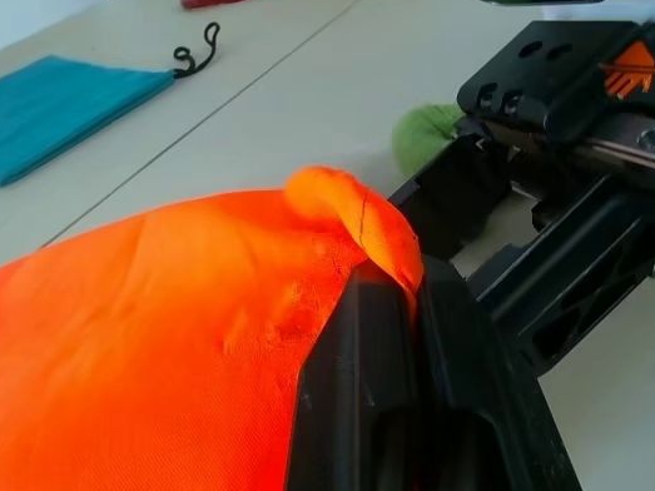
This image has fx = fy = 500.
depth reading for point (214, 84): 0.374m
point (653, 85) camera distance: 0.101m
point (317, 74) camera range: 0.348m
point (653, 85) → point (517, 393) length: 0.080m
